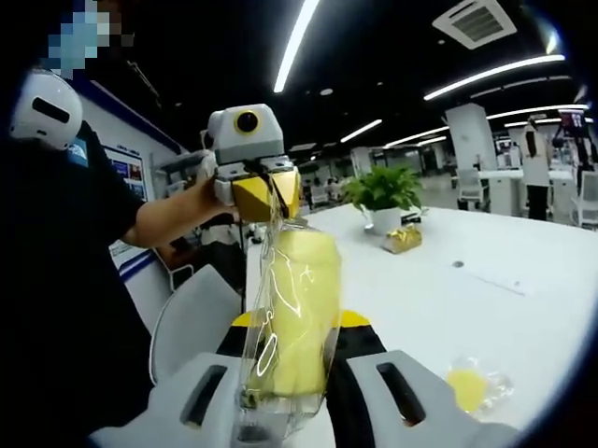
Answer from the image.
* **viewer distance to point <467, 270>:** 38.3 centimetres.
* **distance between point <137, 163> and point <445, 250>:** 292.5 centimetres.
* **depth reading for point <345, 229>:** 114.9 centimetres.
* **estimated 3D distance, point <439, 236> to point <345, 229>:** 57.9 centimetres.
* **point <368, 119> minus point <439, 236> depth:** 369.5 centimetres.
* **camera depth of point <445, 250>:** 53.2 centimetres.
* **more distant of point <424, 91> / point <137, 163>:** Point <424, 91>.
